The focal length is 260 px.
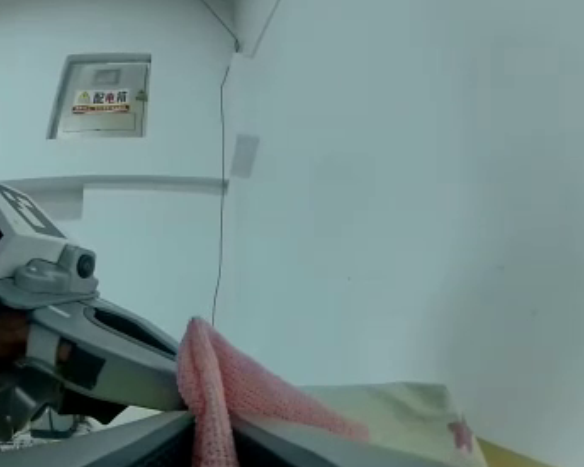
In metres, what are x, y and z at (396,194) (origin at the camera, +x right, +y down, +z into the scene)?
(0.207, -0.079, 0.530)

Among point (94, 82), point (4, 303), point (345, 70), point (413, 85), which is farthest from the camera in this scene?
point (94, 82)

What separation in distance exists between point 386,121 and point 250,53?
104.9 cm

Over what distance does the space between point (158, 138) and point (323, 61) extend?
0.76m

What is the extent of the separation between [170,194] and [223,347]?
1112mm

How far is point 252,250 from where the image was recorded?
109.8 centimetres

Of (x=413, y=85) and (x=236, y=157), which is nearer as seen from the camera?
(x=413, y=85)

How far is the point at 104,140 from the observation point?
933 millimetres

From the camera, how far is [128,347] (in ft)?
0.34

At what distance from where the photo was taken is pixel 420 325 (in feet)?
1.47

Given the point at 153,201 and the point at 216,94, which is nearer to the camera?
the point at 153,201

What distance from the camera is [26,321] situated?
80mm

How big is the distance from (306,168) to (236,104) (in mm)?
631

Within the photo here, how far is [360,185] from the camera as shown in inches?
24.31

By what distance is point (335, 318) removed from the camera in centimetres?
64.3

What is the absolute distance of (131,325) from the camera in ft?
0.47

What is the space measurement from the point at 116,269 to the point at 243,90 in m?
1.04

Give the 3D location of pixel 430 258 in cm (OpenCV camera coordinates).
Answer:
(24.2, 3.7, 45.1)

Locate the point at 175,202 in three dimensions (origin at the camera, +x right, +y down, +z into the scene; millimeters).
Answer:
(-507, -153, 1074)

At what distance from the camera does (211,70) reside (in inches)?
50.34

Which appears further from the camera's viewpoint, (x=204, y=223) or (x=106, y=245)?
(x=204, y=223)

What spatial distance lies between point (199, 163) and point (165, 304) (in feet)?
2.14

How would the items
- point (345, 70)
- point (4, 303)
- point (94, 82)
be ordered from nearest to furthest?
point (4, 303) < point (345, 70) < point (94, 82)
